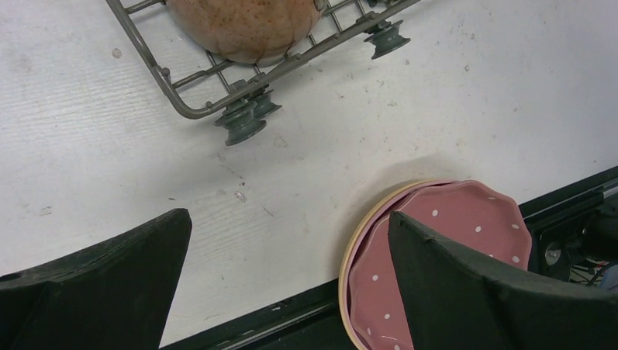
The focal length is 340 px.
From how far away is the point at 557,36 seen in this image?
41.3 cm

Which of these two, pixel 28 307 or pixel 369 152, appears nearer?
pixel 28 307

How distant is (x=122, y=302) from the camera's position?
92 millimetres

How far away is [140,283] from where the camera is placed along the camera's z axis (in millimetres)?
102

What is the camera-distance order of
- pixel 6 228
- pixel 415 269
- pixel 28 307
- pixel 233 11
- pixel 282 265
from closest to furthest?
pixel 28 307, pixel 415 269, pixel 233 11, pixel 6 228, pixel 282 265

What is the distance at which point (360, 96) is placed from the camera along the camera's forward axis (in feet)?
1.063

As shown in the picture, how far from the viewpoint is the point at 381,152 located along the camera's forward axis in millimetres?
339

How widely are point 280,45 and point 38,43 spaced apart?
16.8 cm

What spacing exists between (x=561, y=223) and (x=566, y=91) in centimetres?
16.9

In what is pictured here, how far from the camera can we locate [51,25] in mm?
228

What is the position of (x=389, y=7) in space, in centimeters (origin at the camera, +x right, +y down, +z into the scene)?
(7.5, -15.5, 31.3)

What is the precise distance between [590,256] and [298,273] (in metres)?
0.418

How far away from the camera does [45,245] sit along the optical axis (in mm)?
240

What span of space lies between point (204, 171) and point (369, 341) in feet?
0.735

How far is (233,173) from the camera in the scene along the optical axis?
0.287 meters

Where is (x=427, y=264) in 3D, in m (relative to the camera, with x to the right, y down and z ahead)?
(0.036, 0.027, 0.103)

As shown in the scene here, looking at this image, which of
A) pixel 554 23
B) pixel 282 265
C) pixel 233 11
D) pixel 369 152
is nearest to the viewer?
pixel 233 11

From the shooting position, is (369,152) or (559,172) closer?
(369,152)

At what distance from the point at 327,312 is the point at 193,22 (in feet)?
0.933

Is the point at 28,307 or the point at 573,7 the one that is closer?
the point at 28,307

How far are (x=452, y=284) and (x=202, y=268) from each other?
0.243 metres

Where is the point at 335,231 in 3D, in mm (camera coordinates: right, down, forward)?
(26, 56, 330)

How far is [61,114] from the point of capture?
236 millimetres
